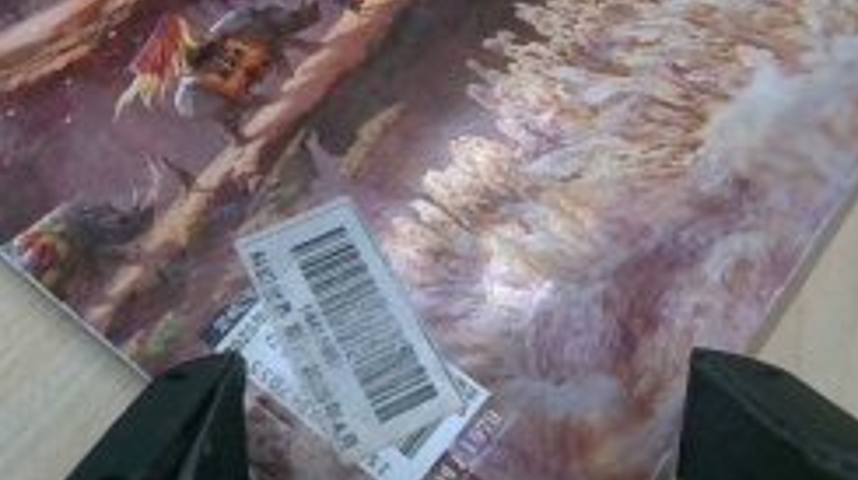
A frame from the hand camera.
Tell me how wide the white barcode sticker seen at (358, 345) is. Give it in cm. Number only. 1.8
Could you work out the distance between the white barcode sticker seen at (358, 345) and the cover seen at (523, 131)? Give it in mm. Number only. 50
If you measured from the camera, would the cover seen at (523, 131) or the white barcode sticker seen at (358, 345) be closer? white barcode sticker
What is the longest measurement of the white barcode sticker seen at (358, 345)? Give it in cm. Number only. 3.7
